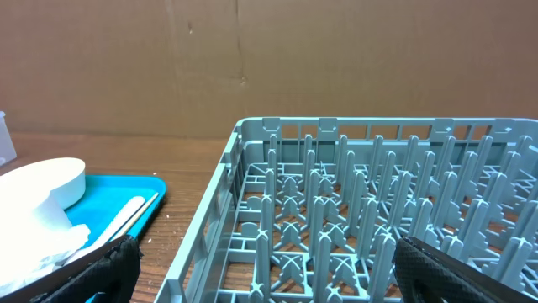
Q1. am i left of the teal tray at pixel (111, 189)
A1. No.

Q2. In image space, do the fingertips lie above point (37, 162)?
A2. No.

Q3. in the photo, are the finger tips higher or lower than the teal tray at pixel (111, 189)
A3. Lower.

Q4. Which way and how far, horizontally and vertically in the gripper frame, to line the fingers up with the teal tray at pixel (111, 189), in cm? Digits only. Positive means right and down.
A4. -25.9, 17.4

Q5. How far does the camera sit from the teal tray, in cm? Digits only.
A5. 44.8

